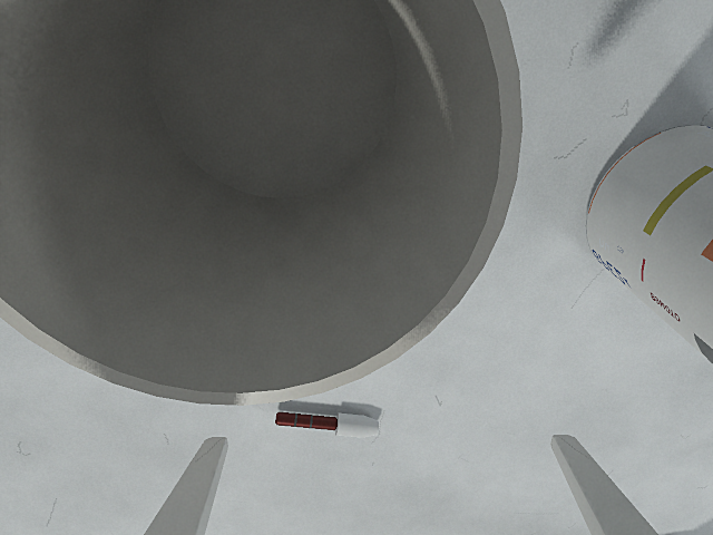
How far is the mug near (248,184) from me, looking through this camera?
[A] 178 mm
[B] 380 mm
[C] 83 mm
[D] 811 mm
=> A
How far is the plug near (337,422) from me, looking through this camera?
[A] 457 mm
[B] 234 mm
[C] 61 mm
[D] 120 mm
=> B
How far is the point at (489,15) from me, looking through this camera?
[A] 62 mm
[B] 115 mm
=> A
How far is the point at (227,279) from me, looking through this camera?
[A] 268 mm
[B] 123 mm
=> B
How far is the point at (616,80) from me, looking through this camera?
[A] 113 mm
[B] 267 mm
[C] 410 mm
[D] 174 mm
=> D
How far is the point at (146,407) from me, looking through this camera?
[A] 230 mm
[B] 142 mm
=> A
